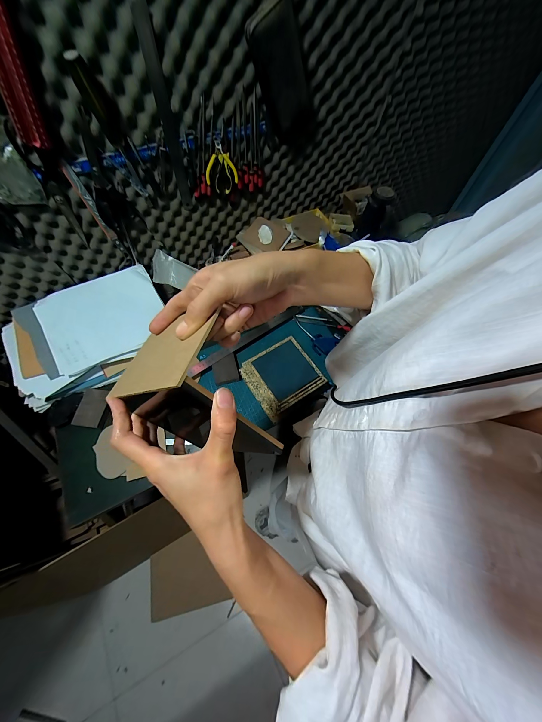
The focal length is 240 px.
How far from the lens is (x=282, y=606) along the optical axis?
193 millimetres

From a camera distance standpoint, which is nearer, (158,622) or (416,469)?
(416,469)

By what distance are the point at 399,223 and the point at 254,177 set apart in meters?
0.916

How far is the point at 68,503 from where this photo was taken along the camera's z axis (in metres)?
0.551

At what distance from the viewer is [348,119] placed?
725 millimetres

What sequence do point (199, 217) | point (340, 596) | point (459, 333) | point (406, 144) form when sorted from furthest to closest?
point (406, 144) > point (199, 217) > point (340, 596) > point (459, 333)

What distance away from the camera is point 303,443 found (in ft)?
1.491

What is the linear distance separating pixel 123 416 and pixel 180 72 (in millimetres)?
629

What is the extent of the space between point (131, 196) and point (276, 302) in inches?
23.40

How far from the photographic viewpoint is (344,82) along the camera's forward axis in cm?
66.2

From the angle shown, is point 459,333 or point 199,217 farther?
point 199,217

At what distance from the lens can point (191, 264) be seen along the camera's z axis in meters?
0.837

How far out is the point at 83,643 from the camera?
1033 millimetres

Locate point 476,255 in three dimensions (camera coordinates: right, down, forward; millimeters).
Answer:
(161, -83, 191)

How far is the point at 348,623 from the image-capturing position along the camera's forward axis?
0.654 ft

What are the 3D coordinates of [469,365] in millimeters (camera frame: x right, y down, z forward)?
(143, 3, 174)

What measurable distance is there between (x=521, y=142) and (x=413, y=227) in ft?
1.785

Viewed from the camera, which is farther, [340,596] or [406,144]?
[406,144]

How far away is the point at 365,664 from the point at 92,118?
2.739ft

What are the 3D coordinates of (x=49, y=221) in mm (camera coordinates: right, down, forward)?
(-503, -317, 551)

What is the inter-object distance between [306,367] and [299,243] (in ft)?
1.469

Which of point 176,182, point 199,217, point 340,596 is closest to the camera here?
point 340,596

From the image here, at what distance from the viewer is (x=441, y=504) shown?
15.0cm
